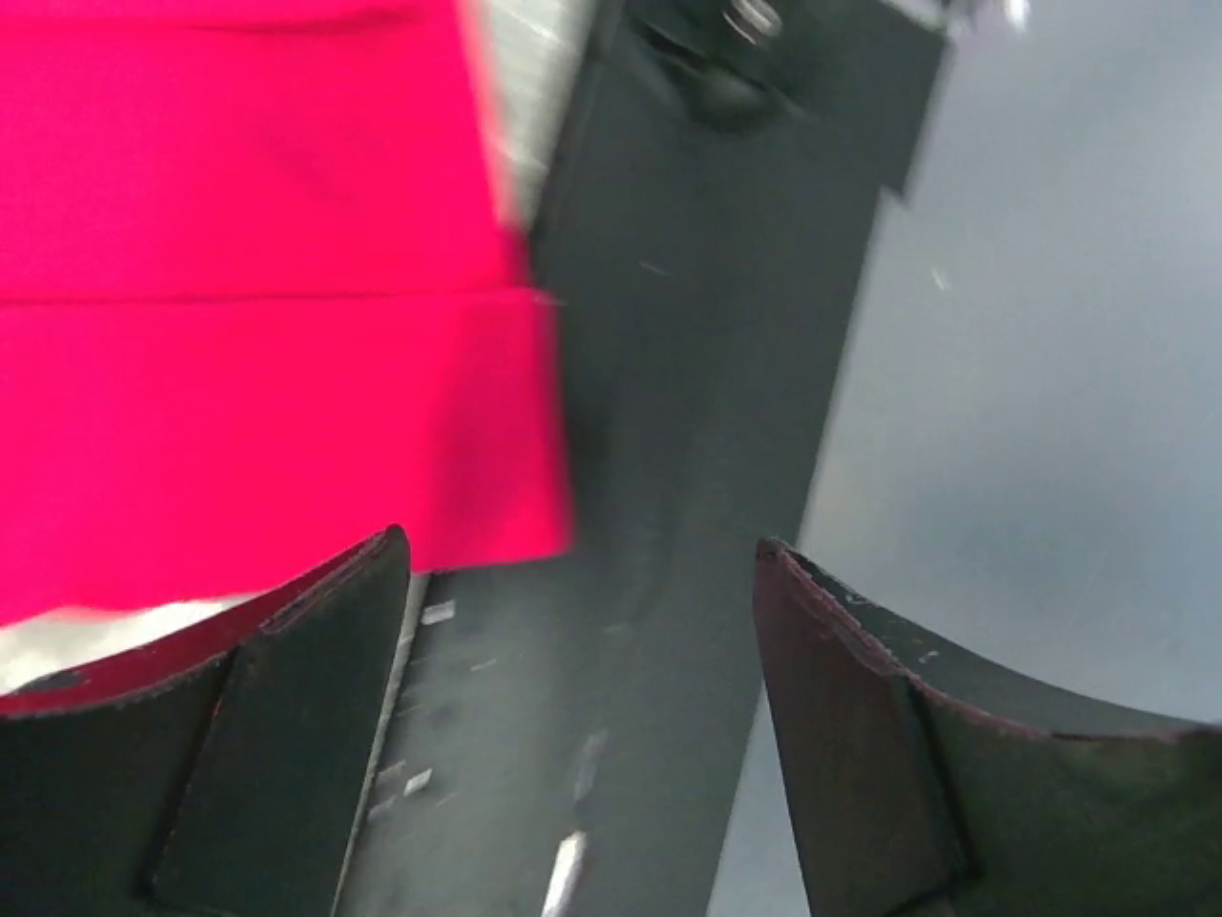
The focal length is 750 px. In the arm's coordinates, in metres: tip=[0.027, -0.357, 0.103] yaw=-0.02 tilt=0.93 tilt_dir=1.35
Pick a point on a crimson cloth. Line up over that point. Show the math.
Crimson cloth: at (277, 348)
Spot straight below the gripper: (523, 525)
Gap right in the image ≈ -0.072 m
Gap up in the image ≈ 0.052 m
Image right, in the arm's axes = (cos(yaw), sin(yaw)) = (cos(-0.02), sin(-0.02)) = (1.000, -0.020)
Image up, in the arm's axes = (-sin(yaw), cos(yaw)) = (0.020, 1.000)
Move = gap right × image right + gap up × image up = -0.072 × (1.000, -0.020) + 0.052 × (0.020, 1.000) = (-0.071, 0.053) m
New position = tip + move = (0.027, -0.357) + (-0.071, 0.053) = (-0.044, -0.304) m
Distance to move = √((-0.071)² + 0.053²) = 0.089 m
Lined up already (within 0.02 m)? 0.089 ≥ 0.02, so no
